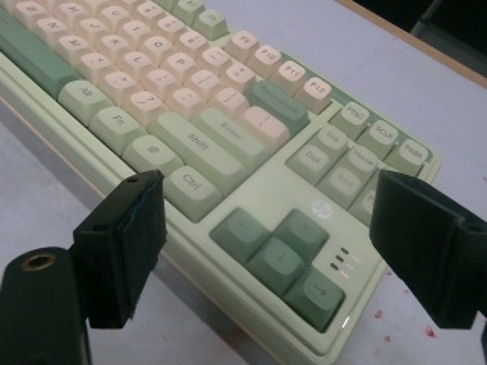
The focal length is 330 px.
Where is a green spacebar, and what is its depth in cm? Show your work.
Position in the image: (22, 47)
Opposite edges: (3, 51), (24, 27)
Size in the image = sqrt((24 - 3)^2 + (51 - 27)^2) = 32 px
True size: about 1.7 cm
Depth = focal length * true size / size in the image = 330 * 1.7 / 32 = 17.5 cm
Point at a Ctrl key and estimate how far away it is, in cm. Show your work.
Position in the image: (192, 193)
Opposite edges: (171, 174), (208, 210)
Size in the image = sqrt((208 - 171)^2 + (210 - 174)^2) = 52 px
True size: about 2.2 cm
Depth = focal length * true size / size in the image = 330 * 2.2 / 52 = 14.0 cm
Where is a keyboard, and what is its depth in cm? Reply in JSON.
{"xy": [148, 88], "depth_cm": 17.4}
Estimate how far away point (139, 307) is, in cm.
13.2
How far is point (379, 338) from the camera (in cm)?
15.1
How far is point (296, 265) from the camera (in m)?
0.13
